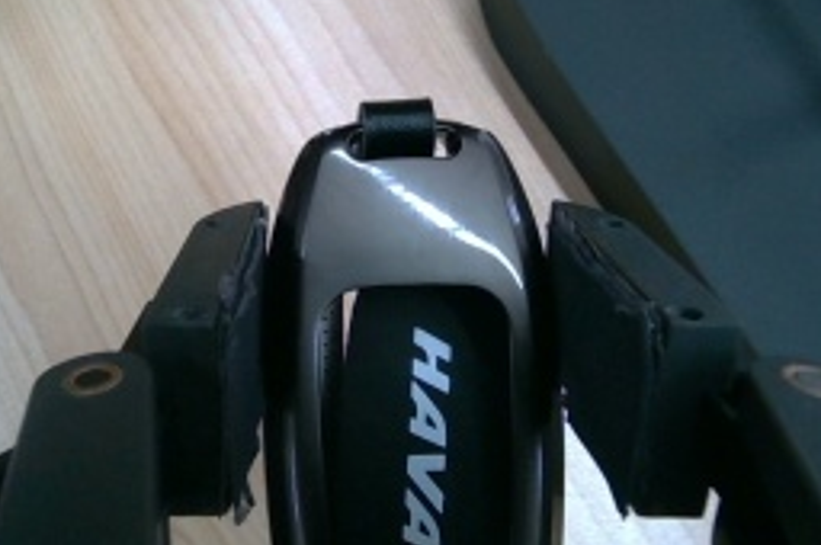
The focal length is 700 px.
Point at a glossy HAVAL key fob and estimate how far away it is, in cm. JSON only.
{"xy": [412, 434], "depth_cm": 8.6}
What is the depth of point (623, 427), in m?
0.074
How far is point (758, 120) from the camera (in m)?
0.236
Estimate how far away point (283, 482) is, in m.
0.087
